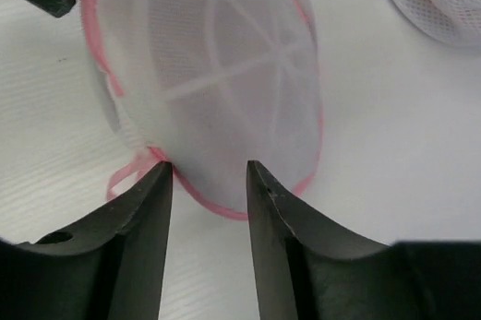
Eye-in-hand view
Measured along the approach axis, the fingertips are short of the laundry bag at [198, 22] by 55 millimeters.
